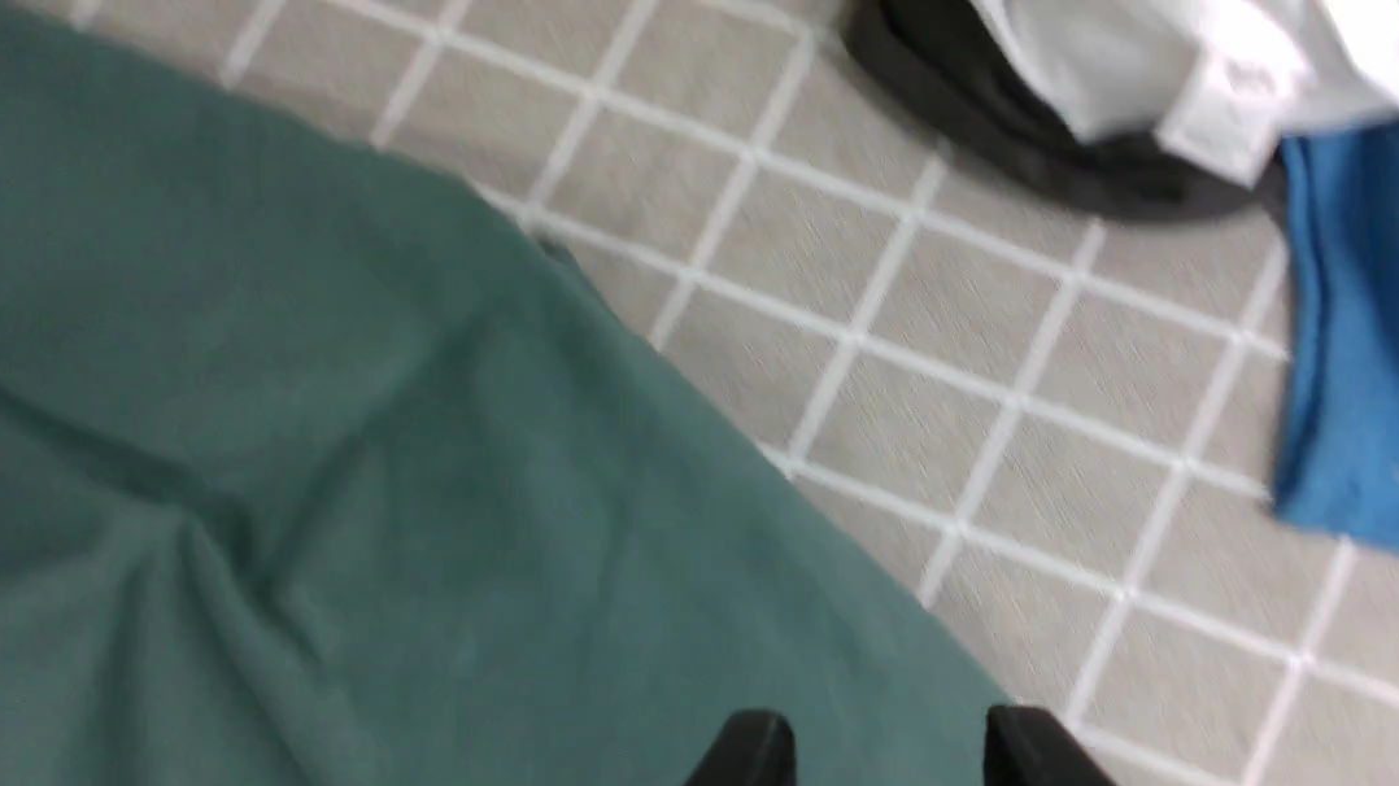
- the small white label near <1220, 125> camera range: 264 millimetres.
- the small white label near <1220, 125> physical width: 25 millimetres.
